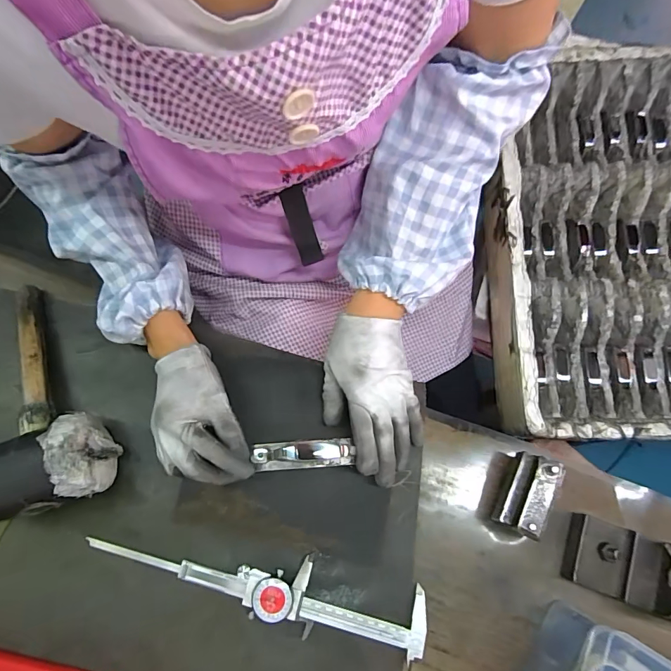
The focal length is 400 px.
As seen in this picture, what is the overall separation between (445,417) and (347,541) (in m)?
0.165

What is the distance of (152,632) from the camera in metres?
0.344

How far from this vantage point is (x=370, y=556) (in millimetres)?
369

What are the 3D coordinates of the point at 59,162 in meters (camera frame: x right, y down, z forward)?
(-0.248, -0.153, 0.359)

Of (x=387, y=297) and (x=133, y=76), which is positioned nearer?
(x=133, y=76)

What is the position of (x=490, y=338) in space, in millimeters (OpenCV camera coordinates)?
(223, 9, 604)

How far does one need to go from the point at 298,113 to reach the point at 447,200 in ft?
0.618

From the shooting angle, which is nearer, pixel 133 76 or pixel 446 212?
pixel 133 76

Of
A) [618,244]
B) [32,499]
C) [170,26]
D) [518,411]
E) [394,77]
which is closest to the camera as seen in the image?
[170,26]

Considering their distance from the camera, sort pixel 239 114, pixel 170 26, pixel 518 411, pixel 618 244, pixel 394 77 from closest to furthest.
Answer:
pixel 170 26 → pixel 239 114 → pixel 394 77 → pixel 518 411 → pixel 618 244

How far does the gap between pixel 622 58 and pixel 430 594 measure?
765mm

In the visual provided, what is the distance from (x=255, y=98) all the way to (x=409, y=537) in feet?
1.222

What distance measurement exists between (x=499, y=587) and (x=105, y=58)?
49.1cm

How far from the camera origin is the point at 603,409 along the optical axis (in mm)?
532

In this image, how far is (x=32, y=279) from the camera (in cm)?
43.7

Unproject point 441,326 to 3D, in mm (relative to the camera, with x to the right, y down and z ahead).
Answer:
(147, -9, 582)

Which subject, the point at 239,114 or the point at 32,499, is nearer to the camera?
the point at 239,114

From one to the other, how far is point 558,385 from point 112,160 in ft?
1.865

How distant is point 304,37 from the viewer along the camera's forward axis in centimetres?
21.4

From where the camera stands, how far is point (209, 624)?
0.351 metres

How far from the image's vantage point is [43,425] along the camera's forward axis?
1.175ft

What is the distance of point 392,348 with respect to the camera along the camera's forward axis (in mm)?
402

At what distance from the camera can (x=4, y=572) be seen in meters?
0.354
